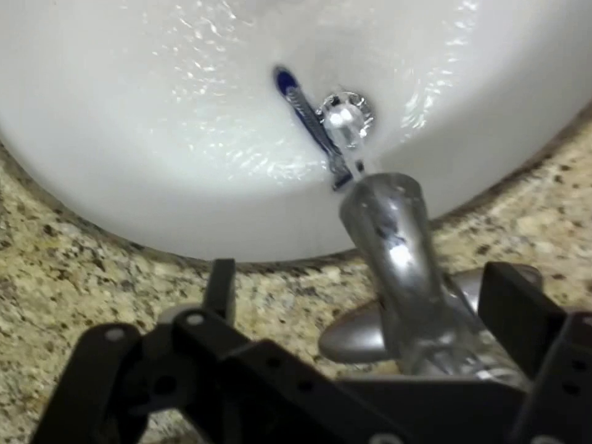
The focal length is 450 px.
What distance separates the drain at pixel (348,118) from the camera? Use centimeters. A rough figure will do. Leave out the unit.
29
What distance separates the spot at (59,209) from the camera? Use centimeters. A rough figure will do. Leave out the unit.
30
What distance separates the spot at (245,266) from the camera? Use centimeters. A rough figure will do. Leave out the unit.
33
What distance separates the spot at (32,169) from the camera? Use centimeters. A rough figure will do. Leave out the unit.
30
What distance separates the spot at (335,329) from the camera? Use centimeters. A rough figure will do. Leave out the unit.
33
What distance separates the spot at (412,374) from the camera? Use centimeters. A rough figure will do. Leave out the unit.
27
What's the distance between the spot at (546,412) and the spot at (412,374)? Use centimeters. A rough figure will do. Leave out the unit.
20
